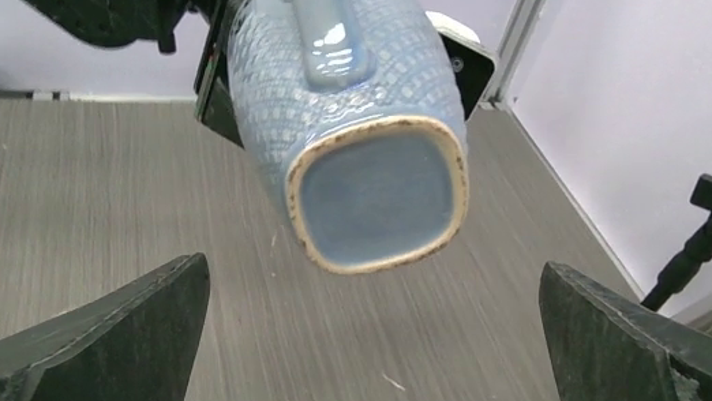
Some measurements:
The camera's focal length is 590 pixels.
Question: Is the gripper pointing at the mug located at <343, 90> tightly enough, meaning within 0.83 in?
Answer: no

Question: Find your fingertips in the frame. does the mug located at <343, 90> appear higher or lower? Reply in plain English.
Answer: In the frame, the mug located at <343, 90> appears higher than the fingertips.

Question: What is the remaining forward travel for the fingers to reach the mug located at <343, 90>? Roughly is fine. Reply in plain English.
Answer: The mug located at <343, 90> lies ahead of the gripper tips, along the gripper axis, by 2 cm.

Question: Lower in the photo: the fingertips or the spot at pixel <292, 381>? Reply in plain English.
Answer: The spot at pixel <292, 381> is lower in the photo.

